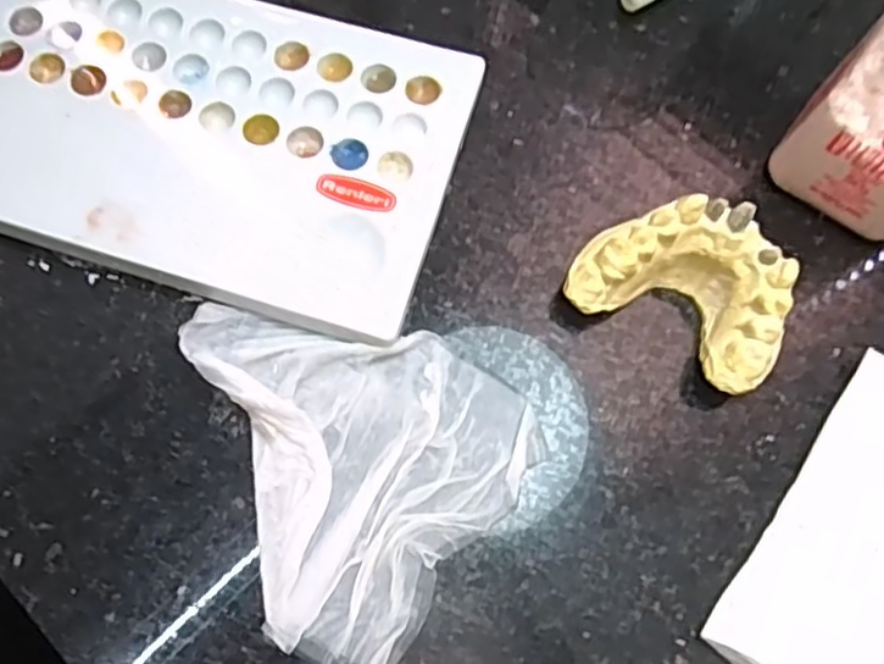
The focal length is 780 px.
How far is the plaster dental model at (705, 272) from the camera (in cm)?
20.6
